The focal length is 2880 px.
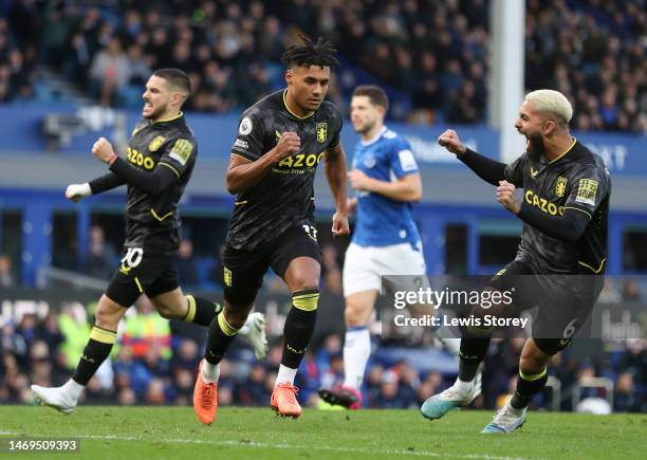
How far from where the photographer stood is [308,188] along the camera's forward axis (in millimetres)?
19016

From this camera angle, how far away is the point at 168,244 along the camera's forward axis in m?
21.4

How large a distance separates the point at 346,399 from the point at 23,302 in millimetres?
14179

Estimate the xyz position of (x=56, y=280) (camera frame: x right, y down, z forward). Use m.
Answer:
(-4.08, 0.78, 44.03)

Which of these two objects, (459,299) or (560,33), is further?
(560,33)

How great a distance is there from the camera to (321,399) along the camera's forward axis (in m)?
24.6

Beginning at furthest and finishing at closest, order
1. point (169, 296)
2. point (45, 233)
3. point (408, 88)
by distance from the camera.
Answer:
1. point (408, 88)
2. point (45, 233)
3. point (169, 296)

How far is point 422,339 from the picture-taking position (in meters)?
41.0

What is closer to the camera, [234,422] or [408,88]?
[234,422]

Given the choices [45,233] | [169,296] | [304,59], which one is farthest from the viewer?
[45,233]

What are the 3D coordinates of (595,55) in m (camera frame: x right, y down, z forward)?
(5.84, -3.74, 61.81)

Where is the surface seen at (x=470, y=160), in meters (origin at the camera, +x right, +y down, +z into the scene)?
(1.00, -0.47, 19.52)

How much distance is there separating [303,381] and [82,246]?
1069cm

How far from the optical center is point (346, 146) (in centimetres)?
5053

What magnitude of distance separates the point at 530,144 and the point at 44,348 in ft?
58.0

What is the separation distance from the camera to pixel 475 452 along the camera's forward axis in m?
16.7

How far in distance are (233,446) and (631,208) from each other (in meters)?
41.1

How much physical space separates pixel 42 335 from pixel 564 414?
1199cm

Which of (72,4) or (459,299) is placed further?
(72,4)

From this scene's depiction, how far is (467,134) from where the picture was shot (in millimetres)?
52812

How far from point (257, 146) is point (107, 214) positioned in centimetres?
3003

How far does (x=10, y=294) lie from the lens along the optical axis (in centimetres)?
3756

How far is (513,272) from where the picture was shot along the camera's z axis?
61.5 feet
